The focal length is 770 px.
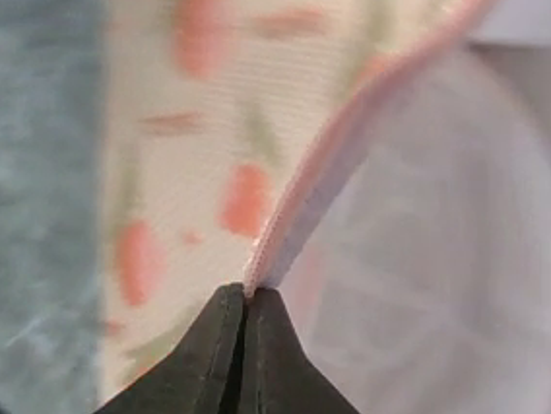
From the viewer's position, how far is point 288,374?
9.7 cm

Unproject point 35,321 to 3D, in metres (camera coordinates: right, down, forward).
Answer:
(-0.105, 0.050, 0.334)

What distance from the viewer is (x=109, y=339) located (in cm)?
27.9

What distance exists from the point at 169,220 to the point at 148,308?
34 millimetres

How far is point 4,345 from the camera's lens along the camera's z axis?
350 mm

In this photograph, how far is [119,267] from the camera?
264mm

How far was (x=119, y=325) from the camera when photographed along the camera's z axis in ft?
0.89

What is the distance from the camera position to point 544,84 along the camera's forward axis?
0.18m

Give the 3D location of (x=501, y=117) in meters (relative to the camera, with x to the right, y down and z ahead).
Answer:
(0.053, -0.021, 0.179)

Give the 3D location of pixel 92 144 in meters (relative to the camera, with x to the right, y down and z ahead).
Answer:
(-0.071, -0.024, 0.295)

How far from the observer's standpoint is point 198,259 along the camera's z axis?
9.37 inches

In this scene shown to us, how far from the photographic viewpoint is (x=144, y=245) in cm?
25.4

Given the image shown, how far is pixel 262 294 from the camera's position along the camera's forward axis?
137 mm
